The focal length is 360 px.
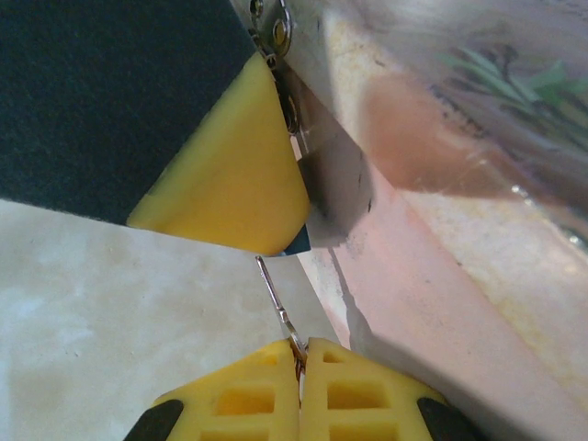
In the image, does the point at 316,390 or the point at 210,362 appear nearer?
the point at 316,390

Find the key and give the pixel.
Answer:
(274, 294)

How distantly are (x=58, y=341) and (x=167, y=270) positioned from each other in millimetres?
52

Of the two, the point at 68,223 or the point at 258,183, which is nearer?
the point at 258,183

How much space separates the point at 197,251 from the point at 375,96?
0.442ft

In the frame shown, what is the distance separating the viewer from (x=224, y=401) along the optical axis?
0.233ft

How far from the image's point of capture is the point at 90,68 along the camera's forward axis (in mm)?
48

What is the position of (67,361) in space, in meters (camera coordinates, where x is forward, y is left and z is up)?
(0.146, 0.092, -0.056)

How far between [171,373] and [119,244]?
0.228ft

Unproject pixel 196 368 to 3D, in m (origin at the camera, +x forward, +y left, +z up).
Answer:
(0.142, 0.039, -0.057)

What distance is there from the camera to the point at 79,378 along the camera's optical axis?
0.465ft

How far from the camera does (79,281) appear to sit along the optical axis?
16.5 centimetres

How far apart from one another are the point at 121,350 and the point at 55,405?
0.095ft

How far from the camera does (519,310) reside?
41 millimetres

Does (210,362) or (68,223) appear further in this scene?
(68,223)

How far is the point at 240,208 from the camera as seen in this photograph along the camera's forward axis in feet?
0.218

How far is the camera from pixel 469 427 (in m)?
0.064

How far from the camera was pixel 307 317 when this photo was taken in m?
0.151

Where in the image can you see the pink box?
(432,303)
